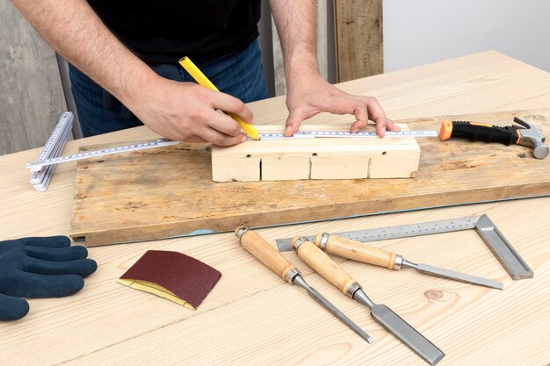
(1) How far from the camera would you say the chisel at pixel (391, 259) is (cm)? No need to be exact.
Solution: 105 cm
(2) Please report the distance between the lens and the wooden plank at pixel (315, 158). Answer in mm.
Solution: 1180 mm
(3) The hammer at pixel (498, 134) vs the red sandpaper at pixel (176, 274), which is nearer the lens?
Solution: The red sandpaper
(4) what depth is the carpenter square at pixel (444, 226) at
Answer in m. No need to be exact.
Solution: 1.13 m
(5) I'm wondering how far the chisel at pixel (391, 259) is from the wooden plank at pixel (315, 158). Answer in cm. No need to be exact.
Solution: 20 cm
